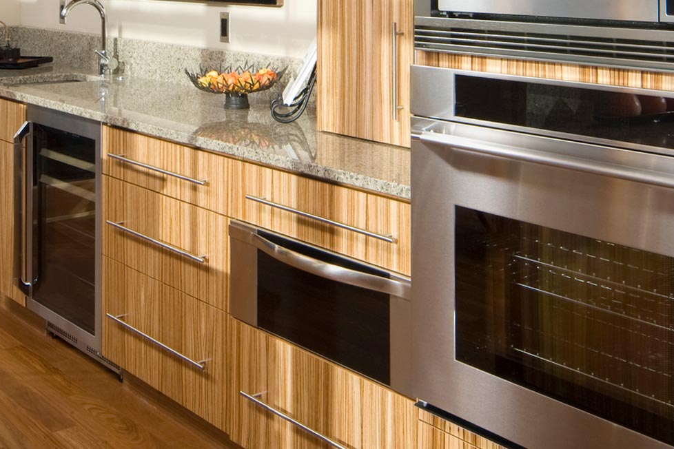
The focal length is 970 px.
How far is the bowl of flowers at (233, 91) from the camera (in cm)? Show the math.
Edge pixels: (185, 74), (283, 72)
Real span ≈ 29.9 cm
Span in pixels = √((283 - 185)² + (74 - 72)²) = 98 px
Distance = focal length × real span / span in pixels = 970 × 29.9 / 98 = 295.9 cm
